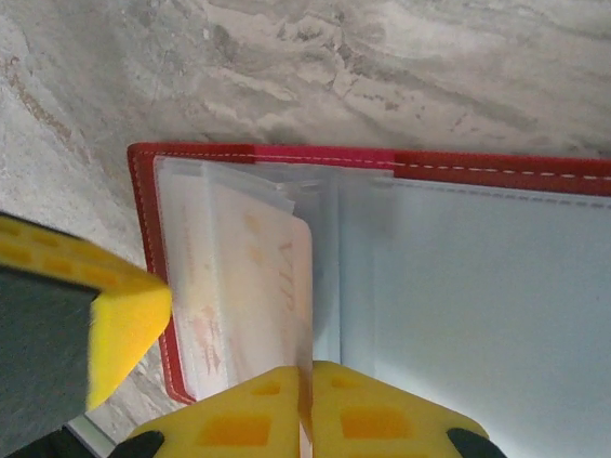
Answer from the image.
What's the depth of the spot at pixel column 89, row 164 in this frame?
Answer:
Approximately 7.1 in
What distance is the spot at pixel column 375, row 419 from the camera at?
Answer:
Approximately 2.8 in
Let me know the depth of the spot at pixel column 83, row 175.
Answer:
Approximately 7.3 in
Tell me how far into the scene the spot at pixel column 489, row 224 sits, measured from the camera.
Answer:
Approximately 3.3 in
Is the spot at pixel column 376, row 430 more than 2 in from where the picture was taken? Answer yes or no.
Answer:
Yes
What distance separates the spot at pixel column 308, row 379 from the camera?
Answer:
Approximately 3.2 in
Find the depth of the spot at pixel column 411, row 3.
Answer:
Approximately 3.3 in
